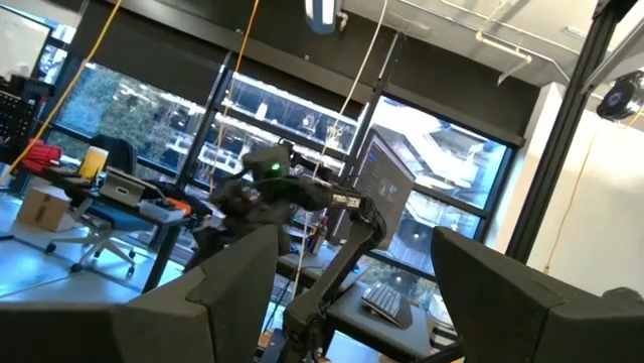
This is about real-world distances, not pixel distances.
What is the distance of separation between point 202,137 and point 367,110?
6.028ft

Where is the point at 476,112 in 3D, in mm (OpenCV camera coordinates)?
(1629, -777, 3483)

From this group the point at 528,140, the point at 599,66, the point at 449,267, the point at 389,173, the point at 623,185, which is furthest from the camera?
the point at 528,140

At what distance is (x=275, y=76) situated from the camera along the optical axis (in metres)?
3.58

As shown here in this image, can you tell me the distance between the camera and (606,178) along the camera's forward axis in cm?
285.1

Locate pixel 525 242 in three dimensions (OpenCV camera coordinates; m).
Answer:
(0.434, 0.125, 0.697)

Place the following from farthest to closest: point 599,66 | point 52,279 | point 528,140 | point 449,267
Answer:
point 528,140, point 52,279, point 599,66, point 449,267

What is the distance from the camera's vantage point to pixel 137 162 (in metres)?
3.56

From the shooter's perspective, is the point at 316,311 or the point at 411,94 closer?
the point at 316,311

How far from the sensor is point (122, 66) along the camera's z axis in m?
3.54

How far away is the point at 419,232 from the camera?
3595 millimetres

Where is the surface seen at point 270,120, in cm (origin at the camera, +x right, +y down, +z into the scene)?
(-60.7, -70.9, 359.8)

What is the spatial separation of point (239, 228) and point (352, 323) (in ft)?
2.33

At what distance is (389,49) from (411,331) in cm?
308.9

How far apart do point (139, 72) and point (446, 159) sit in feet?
11.56

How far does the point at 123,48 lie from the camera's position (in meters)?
3.55

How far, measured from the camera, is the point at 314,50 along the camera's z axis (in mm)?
3505

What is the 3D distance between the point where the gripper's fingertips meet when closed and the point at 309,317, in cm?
64.2

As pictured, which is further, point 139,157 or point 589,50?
point 139,157

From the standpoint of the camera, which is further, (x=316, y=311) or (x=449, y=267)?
(x=316, y=311)

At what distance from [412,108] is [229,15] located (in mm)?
2235

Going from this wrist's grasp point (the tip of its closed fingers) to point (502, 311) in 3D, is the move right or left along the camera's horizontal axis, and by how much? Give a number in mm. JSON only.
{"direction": "right", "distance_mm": 28}

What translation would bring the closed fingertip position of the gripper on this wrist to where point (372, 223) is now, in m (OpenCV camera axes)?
(0.102, 0.072, 0.658)

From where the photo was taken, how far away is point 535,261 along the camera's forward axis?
2.86 metres

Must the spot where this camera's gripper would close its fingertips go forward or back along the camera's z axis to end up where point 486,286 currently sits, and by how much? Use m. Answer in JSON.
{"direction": "back", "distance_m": 0.035}

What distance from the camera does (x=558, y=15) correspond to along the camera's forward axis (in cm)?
260.3

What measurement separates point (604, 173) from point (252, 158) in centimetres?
348.9
